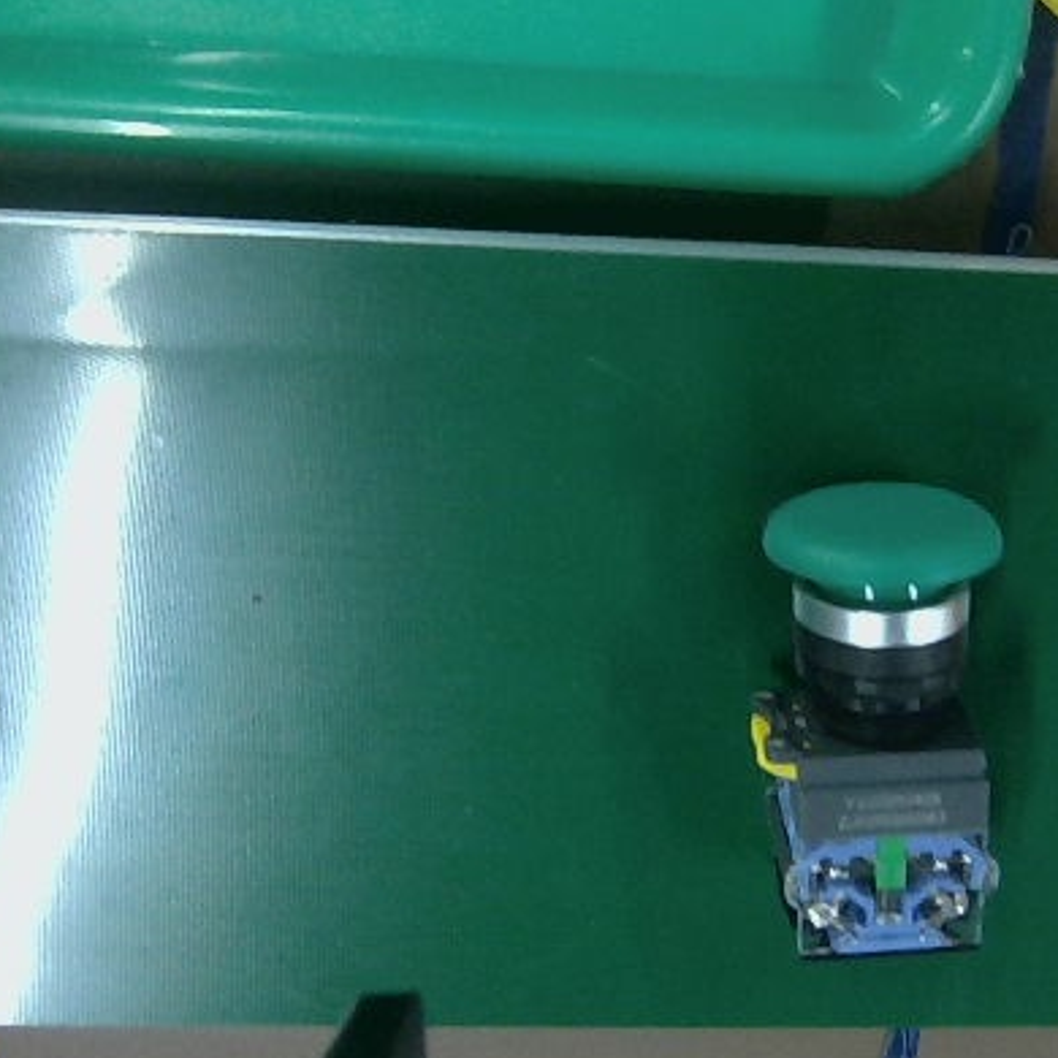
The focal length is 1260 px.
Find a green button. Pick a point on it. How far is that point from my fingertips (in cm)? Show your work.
Where the fingertips would meet: at (801, 1010), depth: about 16.0 cm
Green button: at (874, 543), depth: about 20.6 cm
Ahead = object depth - fingertip depth = 20.6 - 16.0 = 4.6 cm
Right of the fingertips: about 1.5 cm
Down from the fingertips: about -6.0 cm
Total distance = sqrt(ahead^2 + right^2 + down^2) = sqrt(4.6^2 + 1.5^2 + (-6.0)^2) = 7.7 cm
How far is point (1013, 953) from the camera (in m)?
0.251
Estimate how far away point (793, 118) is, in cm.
24.4
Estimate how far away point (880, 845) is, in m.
0.208
